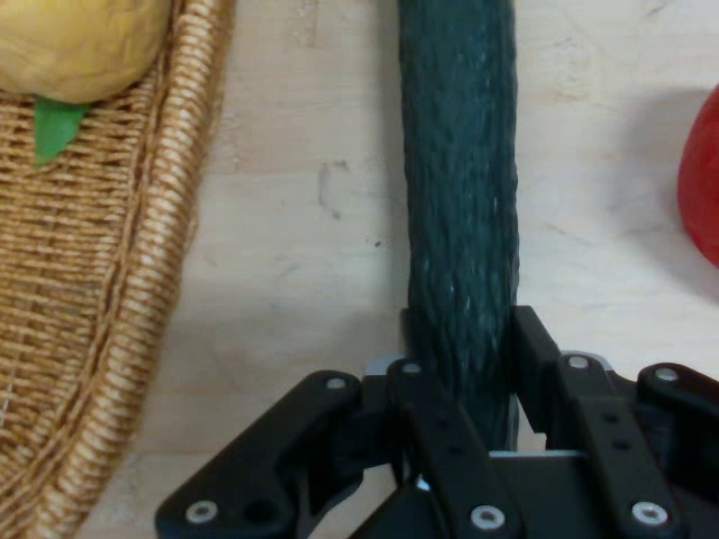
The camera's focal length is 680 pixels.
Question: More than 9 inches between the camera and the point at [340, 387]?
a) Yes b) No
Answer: b) No

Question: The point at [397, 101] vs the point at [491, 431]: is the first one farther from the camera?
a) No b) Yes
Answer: b) Yes

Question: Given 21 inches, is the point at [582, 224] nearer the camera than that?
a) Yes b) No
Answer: a) Yes

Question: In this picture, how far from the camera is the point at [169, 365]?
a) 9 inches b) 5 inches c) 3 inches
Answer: a) 9 inches

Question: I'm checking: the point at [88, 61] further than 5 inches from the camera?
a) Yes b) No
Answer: a) Yes

